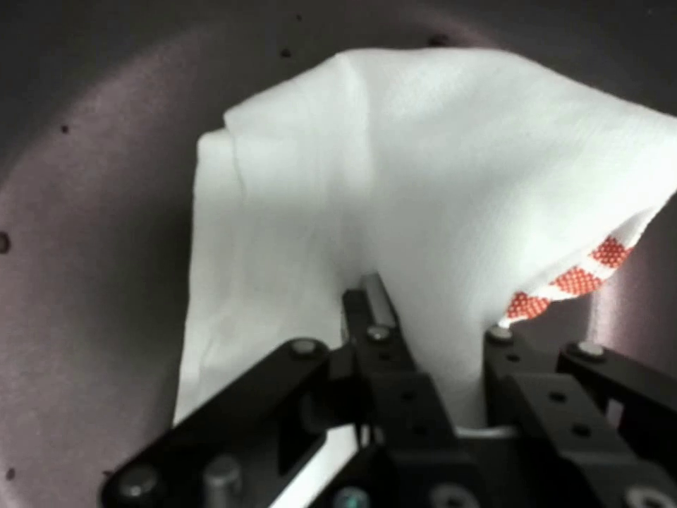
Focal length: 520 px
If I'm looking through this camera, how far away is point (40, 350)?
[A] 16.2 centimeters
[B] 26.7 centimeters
[A] 16.2 centimeters
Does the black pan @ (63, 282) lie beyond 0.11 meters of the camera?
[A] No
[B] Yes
[B] Yes
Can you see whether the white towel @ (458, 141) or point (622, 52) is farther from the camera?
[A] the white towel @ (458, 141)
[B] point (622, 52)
[B] point (622, 52)
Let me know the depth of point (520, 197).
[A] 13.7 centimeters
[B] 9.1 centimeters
[A] 13.7 centimeters
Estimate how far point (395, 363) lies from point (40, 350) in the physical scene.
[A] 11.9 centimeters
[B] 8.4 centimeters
[A] 11.9 centimeters
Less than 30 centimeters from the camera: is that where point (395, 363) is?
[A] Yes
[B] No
[A] Yes
